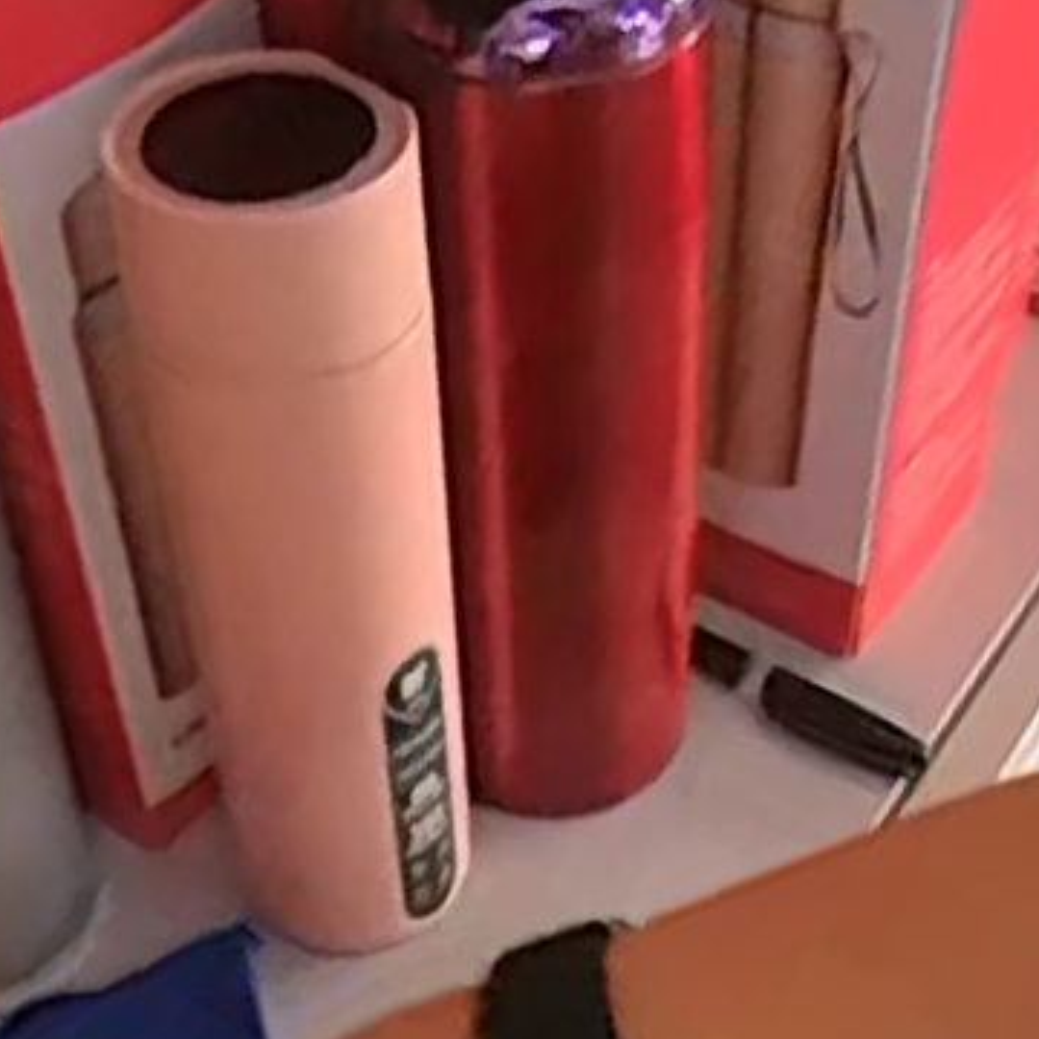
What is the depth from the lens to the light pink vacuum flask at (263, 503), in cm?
48.0
